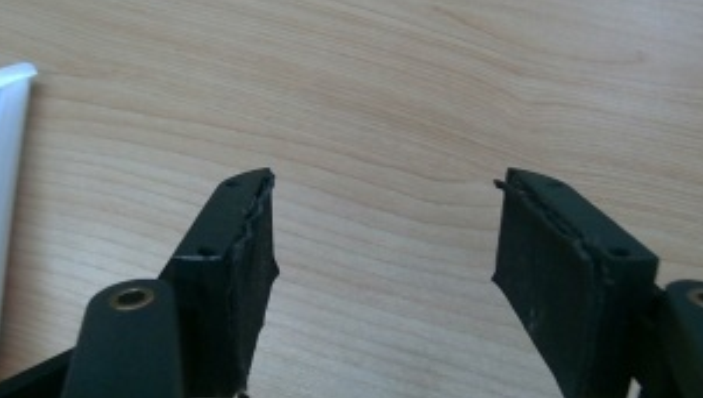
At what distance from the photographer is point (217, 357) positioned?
7.6 centimetres

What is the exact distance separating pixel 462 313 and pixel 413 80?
0.102m

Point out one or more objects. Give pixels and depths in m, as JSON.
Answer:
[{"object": "light wooden table", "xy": [457, 45], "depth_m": 0.227}]

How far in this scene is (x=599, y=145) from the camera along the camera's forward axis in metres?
0.200

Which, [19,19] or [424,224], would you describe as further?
[19,19]

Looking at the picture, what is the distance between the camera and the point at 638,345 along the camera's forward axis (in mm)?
73

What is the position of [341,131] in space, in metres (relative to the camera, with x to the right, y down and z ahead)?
(-0.004, -0.027, 0.199)

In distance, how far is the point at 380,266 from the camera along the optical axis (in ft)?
0.559

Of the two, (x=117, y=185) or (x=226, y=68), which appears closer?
(x=117, y=185)

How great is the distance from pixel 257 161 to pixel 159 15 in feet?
0.331

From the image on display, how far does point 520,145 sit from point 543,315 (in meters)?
0.122

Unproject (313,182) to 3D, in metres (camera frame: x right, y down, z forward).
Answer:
(-0.014, -0.006, 0.187)

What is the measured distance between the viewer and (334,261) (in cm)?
17.1

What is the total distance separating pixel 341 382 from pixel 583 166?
0.398 feet

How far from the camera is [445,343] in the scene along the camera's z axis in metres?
0.158

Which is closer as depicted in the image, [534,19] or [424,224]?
[424,224]

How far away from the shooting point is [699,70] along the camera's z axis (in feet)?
0.731

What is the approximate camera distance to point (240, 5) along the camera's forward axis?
0.782 feet
